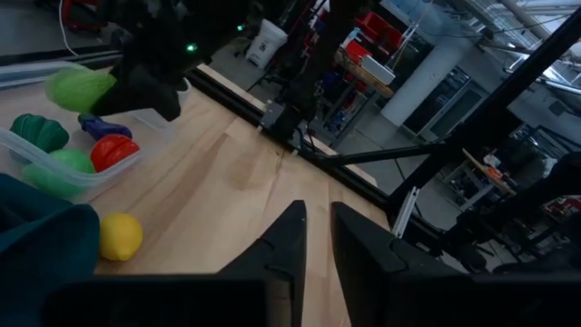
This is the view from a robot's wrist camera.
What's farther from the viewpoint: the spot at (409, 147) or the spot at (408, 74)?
The spot at (408, 74), by depth.

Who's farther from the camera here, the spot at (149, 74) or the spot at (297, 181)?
The spot at (297, 181) is deeper.

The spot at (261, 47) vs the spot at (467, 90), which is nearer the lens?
The spot at (261, 47) is closest.

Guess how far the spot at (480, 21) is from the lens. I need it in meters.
Estimated at 4.77 meters.

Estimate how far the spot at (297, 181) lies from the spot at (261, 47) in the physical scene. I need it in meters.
Estimated: 3.49 meters.

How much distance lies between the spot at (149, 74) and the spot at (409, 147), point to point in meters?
About 0.63 meters.

